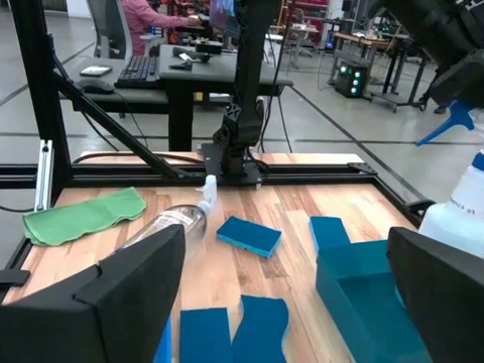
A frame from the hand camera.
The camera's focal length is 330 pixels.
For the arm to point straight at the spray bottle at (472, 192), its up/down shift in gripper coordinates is 10 centimeters down.
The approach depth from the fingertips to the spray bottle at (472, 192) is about 28 centimeters.
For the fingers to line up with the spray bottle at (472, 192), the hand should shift 26 centimeters to the right.
